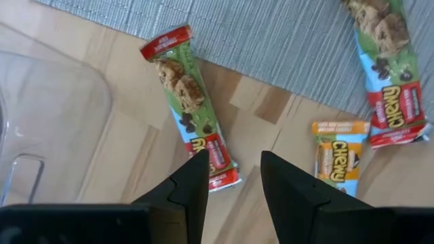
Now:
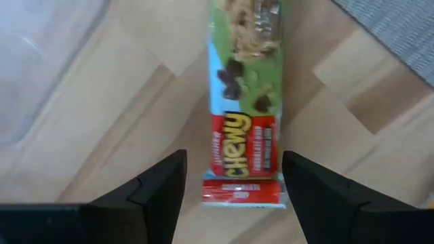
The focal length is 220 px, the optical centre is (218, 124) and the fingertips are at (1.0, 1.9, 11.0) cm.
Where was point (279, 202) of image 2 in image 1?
[238, 179]
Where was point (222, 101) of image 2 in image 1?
[187, 134]
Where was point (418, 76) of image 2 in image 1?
[281, 89]
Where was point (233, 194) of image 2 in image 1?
[213, 184]
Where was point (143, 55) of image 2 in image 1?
[138, 124]
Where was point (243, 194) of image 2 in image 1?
[218, 182]
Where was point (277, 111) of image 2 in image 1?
[217, 130]
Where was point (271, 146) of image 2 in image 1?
[220, 149]
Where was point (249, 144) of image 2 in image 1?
[209, 152]
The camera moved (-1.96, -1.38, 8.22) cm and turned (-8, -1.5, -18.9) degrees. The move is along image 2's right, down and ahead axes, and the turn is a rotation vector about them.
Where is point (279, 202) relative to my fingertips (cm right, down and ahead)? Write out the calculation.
In image 1: (238, 179)
Lens distortion: small
Corrected for the turn = (238, 179) rotated by (8, 1.5, 18.9) degrees = (230, 152)
Shift in y = 152 - 202 = -50 px
Pixels from centre = 152 - 124 = 28 px
Depth = (focal length · move down - pixels from centre · move ahead) / shift = (220 · (-1.38) - 28 · 8.22) / (-50) = (-303.6 - 230.16) / (-50) = -533.76 / (-50) = 10.7 cm
Right of the camera = (x - centre x) · depth / focal length = (279 - 218) · 10.7 / 220 = 3.0 cm
Down from the camera = (y - centre y) · depth / focal length = (202 - 124) · 10.7 / 220 = 3.8 cm
From the fingertips = (right, down, depth) - fingertips = (3.0, 3.8, 10.7) - (1.0, 1.9, 11.0) = (2.0, 1.9, -0.3) cm
Between the fingers? maybe
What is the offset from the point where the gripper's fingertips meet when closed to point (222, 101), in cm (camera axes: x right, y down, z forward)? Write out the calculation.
In image 1: (187, 134)
Lens distortion: small
Corrected for the turn = (187, 134) rotated by (8, 1.5, 18.9) degrees = (196, 94)
Shift in x = 196 - 222 = -26 px
Pixels from centre = 196 - 218 = -22 px
Depth = (focal length · move right - pixels from centre · move ahead) / shift = (220 · (-1.96) - (-22) · 8.22) / (-26) = (-431.2 - (-180.84)) / (-26) = -250.36 / (-26) = 9.6 cm
Right of the camera = (x - centre x) · depth / focal length = (222 - 218) · 9.6 / 220 = 0.2 cm
Down from the camera = (y - centre y) · depth / focal length = (101 - 124) · 9.6 / 220 = -1.0 cm
From the fingertips = (right, down, depth) - fingertips = (0.2, -1.0, 9.6) - (1.0, 1.9, 11.0) = (-0.8, -2.9, -1.4) cm
Between the fingers? no
